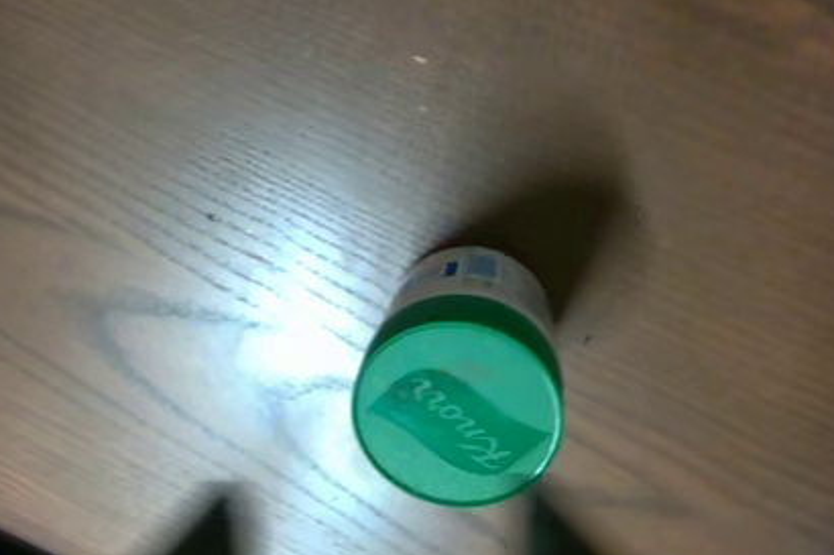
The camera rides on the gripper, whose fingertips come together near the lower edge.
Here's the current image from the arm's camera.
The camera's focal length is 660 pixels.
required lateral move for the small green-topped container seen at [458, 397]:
right
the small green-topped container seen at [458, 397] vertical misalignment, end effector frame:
down: 1.6 inches
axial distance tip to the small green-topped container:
3.8 inches
